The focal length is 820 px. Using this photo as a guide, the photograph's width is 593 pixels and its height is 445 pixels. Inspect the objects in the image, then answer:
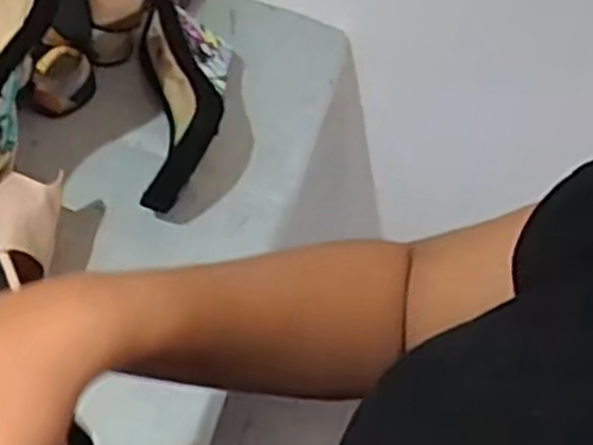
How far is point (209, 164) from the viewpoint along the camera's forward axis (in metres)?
0.69

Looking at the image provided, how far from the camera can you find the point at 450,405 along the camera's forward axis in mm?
372

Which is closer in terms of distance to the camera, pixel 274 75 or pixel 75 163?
pixel 75 163

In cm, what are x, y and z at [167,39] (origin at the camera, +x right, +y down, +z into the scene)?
(-11.6, -16.6, 73.2)

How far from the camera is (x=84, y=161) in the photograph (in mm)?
694

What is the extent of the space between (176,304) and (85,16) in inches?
19.49

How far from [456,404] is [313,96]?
0.47 meters

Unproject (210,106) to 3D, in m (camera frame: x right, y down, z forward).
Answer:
(-0.070, -0.094, 0.663)

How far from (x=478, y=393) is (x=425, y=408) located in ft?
0.07

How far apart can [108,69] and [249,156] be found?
158mm

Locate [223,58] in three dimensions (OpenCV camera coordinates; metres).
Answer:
(-0.067, -0.149, 0.743)

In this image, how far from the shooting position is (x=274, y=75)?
2.627 ft

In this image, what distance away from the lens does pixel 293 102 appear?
0.79 metres

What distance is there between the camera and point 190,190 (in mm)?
682

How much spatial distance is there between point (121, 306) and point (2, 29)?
0.35m

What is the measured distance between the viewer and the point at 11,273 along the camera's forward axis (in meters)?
0.55

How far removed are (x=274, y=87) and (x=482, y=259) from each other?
0.45 m

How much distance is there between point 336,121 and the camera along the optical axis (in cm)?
95.4

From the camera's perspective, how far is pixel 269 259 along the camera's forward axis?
0.38 m
